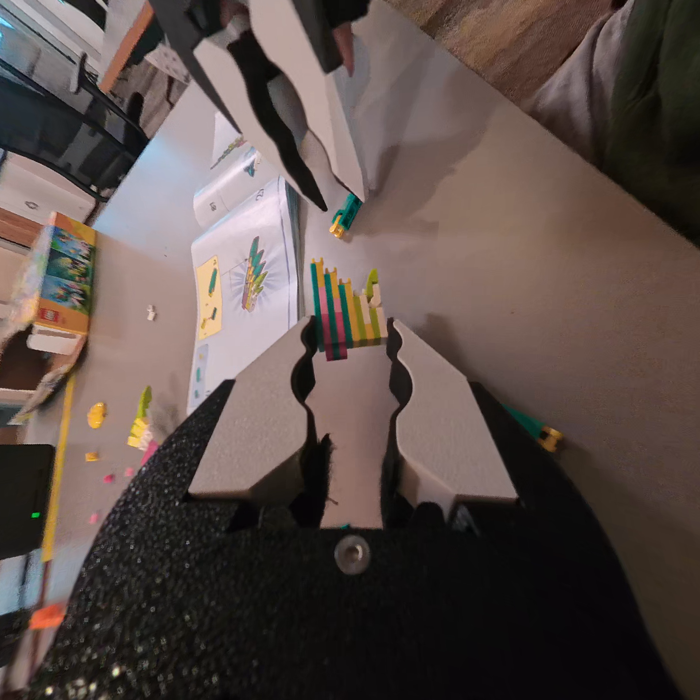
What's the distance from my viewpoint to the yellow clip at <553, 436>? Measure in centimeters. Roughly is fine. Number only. 11
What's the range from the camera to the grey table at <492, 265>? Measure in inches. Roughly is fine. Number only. 6
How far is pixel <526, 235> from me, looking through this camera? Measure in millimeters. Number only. 138
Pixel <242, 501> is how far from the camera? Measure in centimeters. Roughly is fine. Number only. 6
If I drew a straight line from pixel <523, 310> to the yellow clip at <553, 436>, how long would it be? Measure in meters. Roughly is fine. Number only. 0.05
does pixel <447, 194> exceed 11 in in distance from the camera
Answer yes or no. No
